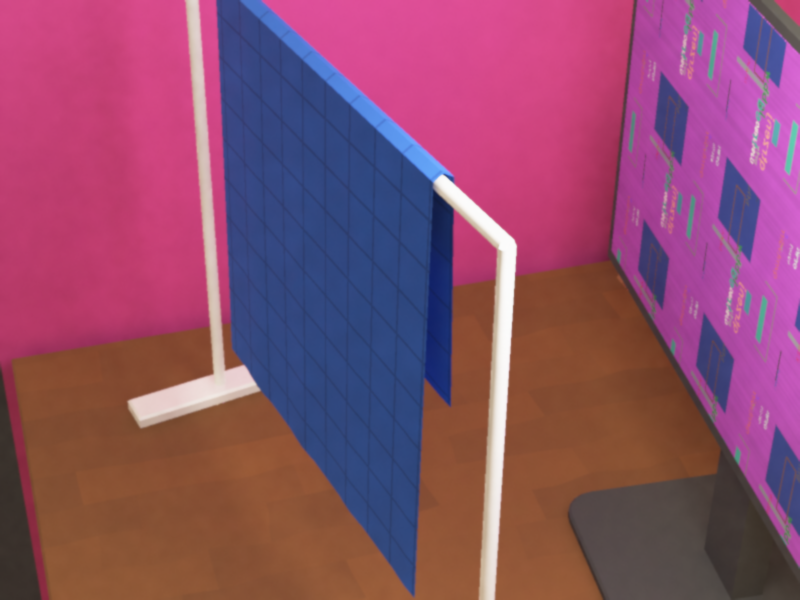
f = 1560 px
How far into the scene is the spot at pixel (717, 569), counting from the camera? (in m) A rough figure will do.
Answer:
1.2 meters
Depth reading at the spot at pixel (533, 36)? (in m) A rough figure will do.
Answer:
1.4 meters
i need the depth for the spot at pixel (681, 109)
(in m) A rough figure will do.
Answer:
1.1 meters
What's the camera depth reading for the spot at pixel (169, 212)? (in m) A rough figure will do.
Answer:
1.4 meters
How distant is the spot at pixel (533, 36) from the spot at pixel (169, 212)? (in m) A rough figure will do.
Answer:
0.4 meters
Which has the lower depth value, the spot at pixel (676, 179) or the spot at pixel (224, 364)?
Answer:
The spot at pixel (676, 179)
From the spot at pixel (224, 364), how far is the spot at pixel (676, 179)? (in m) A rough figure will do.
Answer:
0.5 meters
